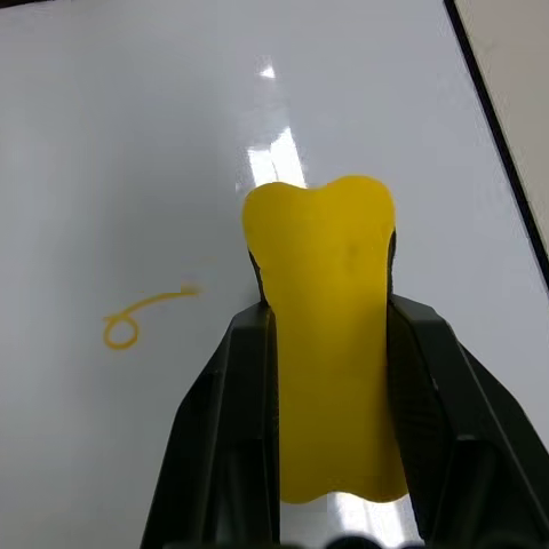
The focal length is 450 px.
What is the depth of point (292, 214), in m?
0.10
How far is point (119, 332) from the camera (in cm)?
14.7
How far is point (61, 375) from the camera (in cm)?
14.3
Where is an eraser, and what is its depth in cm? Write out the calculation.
Location: (332, 332)
Endpoints: (317, 188), (331, 492)
Span in the image = √((331 − 317)² + (492 − 188)²) = 304 px
Physical span ≈ 6.3 cm
Distance from the camera = focal length × physical span ÷ span in the image = 450 × 6.3 ÷ 304 = 9.3 cm
